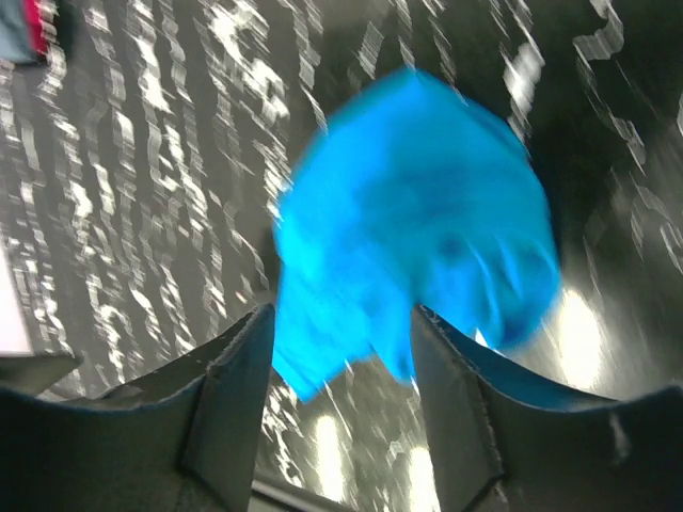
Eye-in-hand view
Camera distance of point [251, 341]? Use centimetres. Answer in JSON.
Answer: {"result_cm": 11.2}
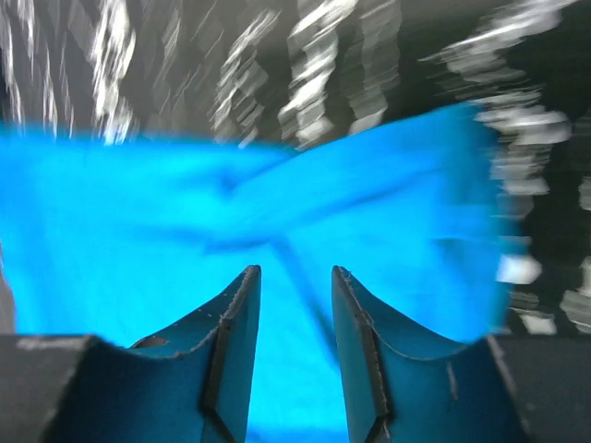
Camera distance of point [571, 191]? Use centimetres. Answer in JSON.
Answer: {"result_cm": 19.3}
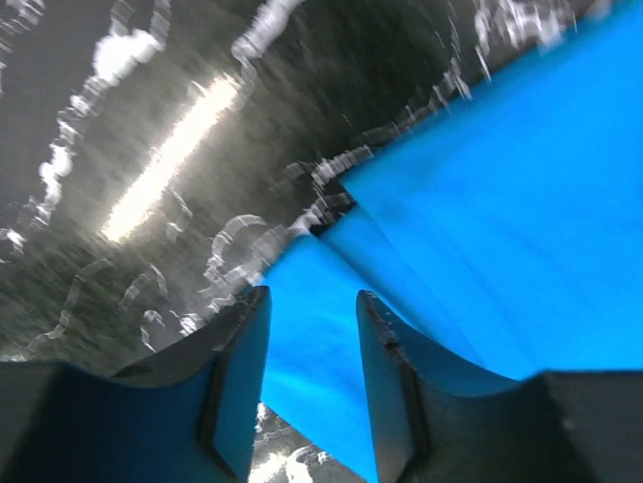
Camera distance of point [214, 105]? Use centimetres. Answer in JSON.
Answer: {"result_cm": 17.0}
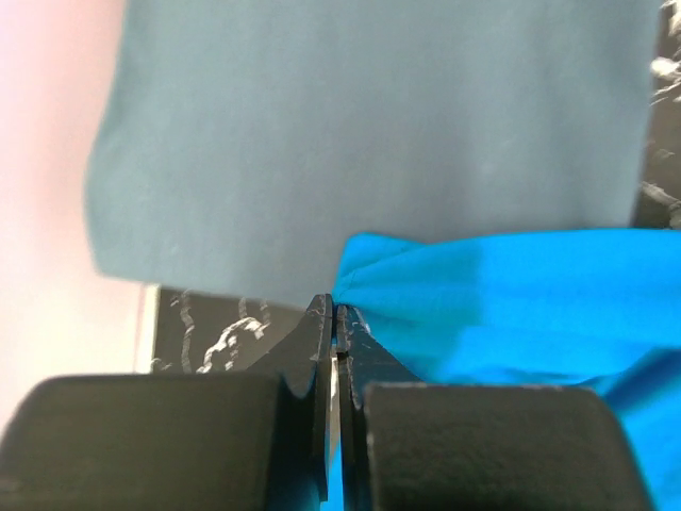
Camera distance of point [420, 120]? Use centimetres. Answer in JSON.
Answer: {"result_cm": 15.6}
